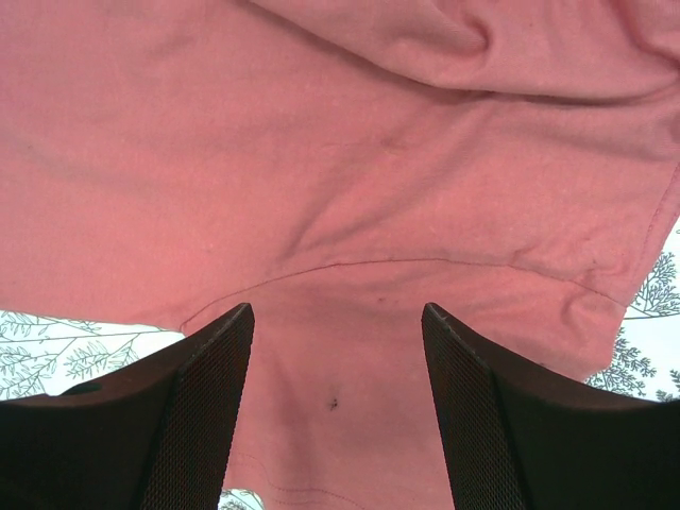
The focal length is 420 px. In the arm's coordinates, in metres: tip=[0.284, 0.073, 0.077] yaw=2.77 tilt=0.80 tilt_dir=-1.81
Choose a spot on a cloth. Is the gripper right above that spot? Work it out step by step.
Cloth: pixel (338, 165)
Spot straight below the gripper: (355, 286)
Error right in the image ≈ -0.009 m
Error up in the image ≈ 0.062 m
Image right, in the arm's axes = (cos(yaw), sin(yaw)) = (cos(2.77), sin(2.77)) = (-0.932, 0.363)
Image up, in the arm's axes = (-sin(yaw), cos(yaw)) = (-0.363, -0.932)
Move = error right * image right + error up * image up = -0.009 * (-0.932, 0.363) + 0.062 * (-0.363, -0.932) = (-0.014, -0.061) m
Goal = tip + move = (0.284, 0.073) + (-0.014, -0.061) = (0.270, 0.012) m
Distance to move = sqrt((-0.014)^2 + (-0.061)^2) = 0.063 m
Lined up (within 0.02 m)? 0.063 >= 0.02, so no
